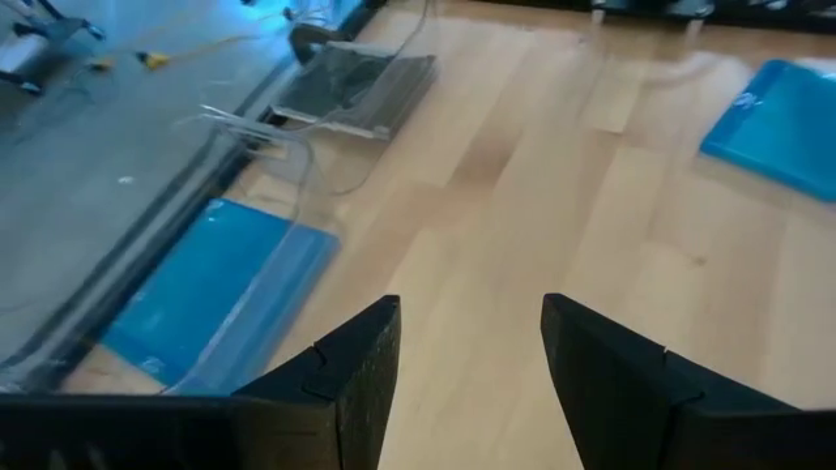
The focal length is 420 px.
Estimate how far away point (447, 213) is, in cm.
41.7
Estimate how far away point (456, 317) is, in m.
0.36
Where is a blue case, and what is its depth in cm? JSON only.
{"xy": [163, 328], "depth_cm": 38.6}
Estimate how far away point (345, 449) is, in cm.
6.3
